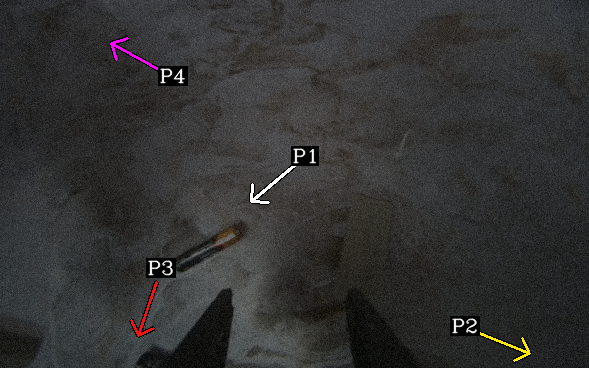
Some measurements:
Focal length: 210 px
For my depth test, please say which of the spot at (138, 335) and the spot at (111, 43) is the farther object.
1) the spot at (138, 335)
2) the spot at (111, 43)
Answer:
2
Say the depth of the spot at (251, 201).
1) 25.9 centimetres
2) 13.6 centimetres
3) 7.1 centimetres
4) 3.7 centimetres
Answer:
2
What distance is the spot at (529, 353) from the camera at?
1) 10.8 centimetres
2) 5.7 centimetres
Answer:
1
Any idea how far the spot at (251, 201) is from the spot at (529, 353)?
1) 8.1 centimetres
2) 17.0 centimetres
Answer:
2
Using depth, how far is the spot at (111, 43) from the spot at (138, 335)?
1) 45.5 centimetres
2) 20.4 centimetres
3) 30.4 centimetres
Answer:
2
